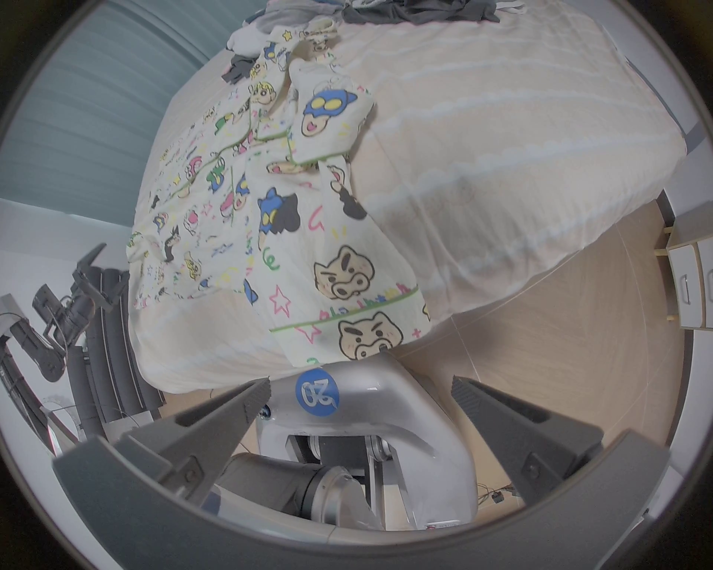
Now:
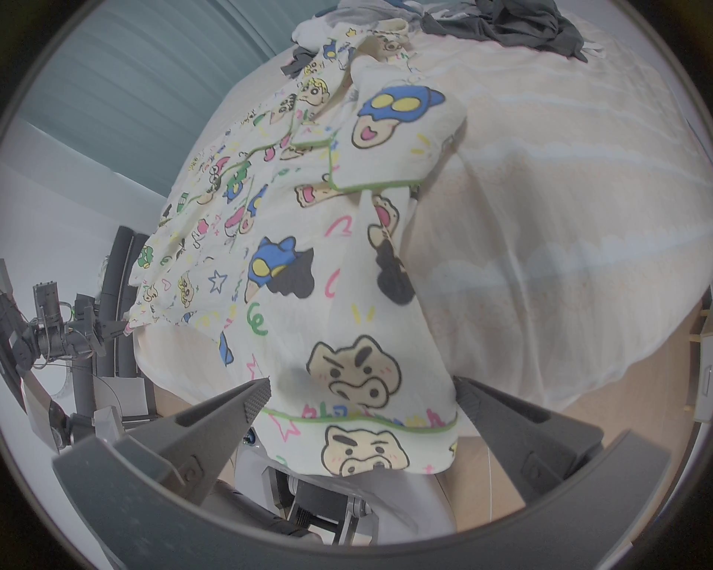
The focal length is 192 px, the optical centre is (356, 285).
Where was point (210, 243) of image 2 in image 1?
[207, 226]
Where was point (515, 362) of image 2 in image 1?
[422, 239]
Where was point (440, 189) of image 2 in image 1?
[362, 153]
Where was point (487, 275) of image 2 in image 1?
[394, 195]
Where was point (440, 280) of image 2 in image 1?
[367, 203]
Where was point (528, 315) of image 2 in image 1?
[423, 211]
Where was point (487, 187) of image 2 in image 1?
[390, 145]
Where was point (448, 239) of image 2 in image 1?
[369, 181]
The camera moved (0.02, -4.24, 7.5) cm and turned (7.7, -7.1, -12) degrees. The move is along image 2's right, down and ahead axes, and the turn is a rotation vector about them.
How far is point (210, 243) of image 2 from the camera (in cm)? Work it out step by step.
Match in image 1: (207, 226)
Lens distortion: too large to triangulate
Depth: about 17.6 cm
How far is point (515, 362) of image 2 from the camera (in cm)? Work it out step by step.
Match in image 1: (422, 239)
Lens distortion: too large to triangulate
Depth: about 7.5 cm
